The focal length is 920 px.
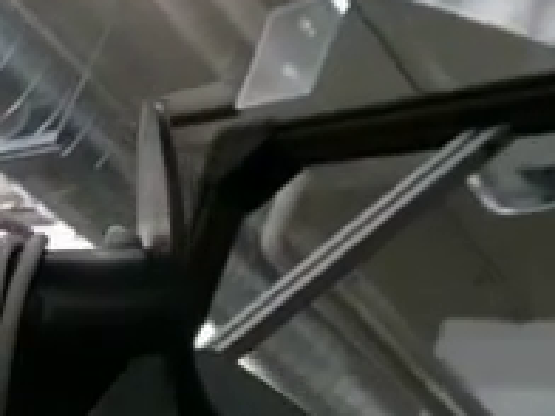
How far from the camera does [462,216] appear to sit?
135.90 inches

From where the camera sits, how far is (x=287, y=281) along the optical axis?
26.76 inches

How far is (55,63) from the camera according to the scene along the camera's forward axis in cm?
295.2

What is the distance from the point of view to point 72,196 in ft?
10.507

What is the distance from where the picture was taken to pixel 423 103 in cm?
68.4

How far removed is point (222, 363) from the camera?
9.9cm

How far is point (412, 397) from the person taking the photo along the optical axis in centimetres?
385.1

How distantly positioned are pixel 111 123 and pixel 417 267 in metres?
1.402

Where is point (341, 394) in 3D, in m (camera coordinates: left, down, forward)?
(-0.245, 0.774, 3.908)

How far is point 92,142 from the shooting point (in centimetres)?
308.8

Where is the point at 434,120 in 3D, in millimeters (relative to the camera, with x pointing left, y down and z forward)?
(-104, -61, 675)

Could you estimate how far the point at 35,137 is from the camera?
294.7cm

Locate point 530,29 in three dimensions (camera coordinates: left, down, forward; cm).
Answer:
(-45.1, -32.7, 182.4)

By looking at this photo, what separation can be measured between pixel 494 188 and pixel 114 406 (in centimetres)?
226.8
